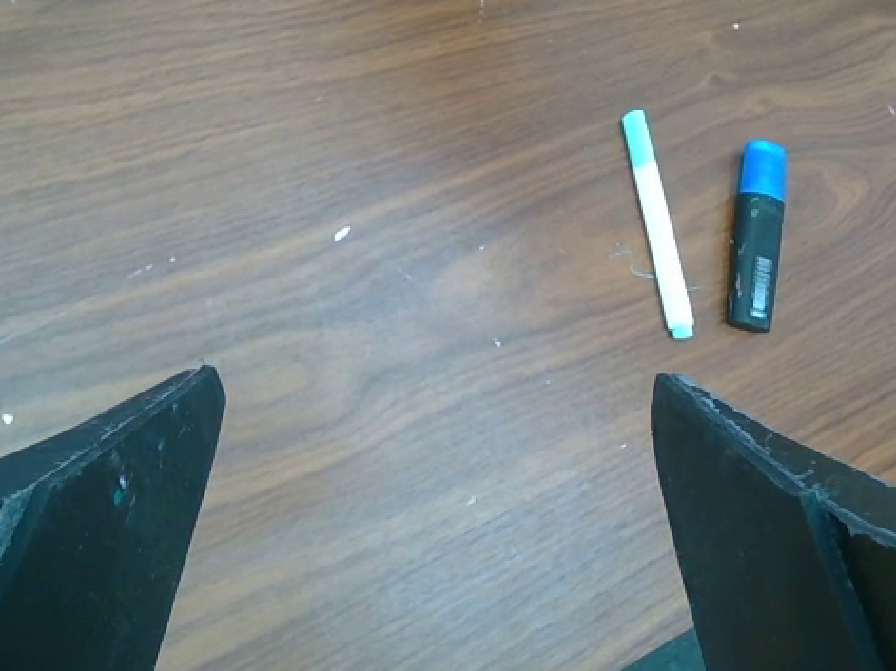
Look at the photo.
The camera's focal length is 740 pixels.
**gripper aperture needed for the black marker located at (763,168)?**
Roughly 2.4 cm.

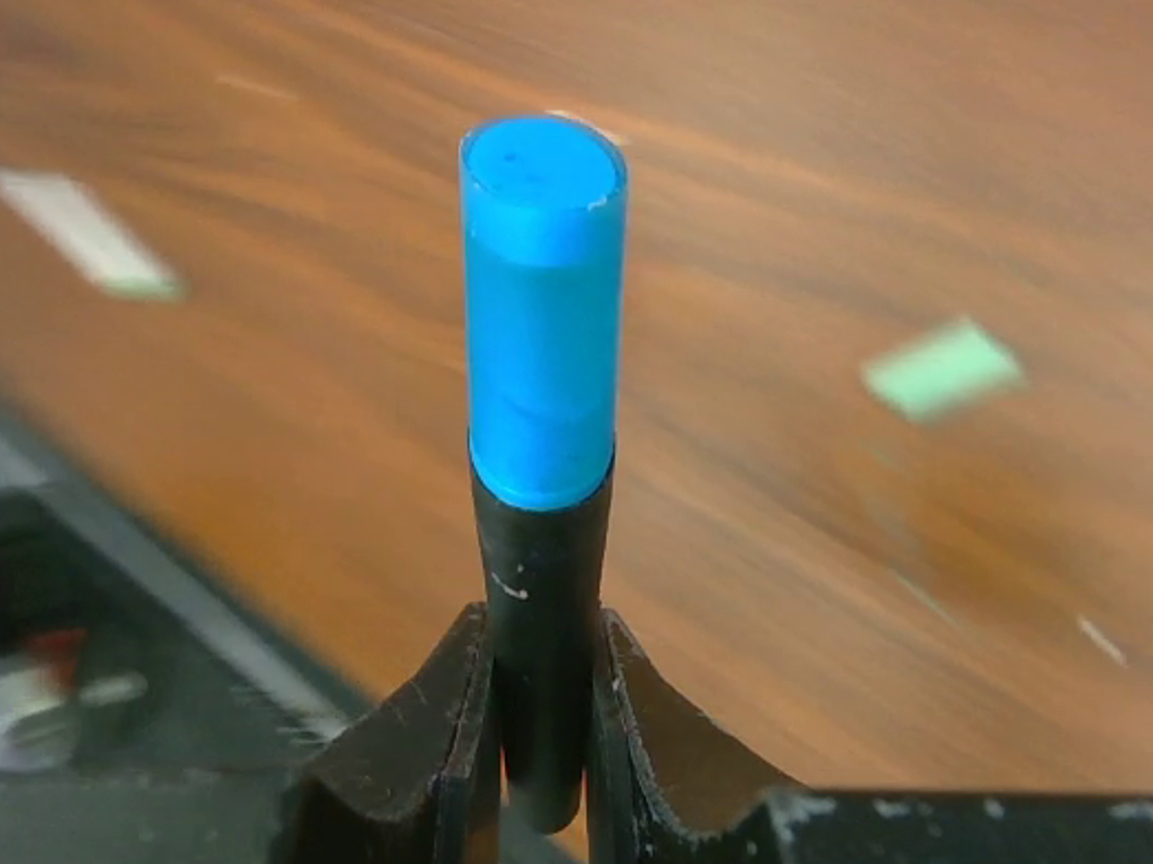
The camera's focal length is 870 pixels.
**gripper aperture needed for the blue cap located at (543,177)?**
Roughly 1.4 cm.

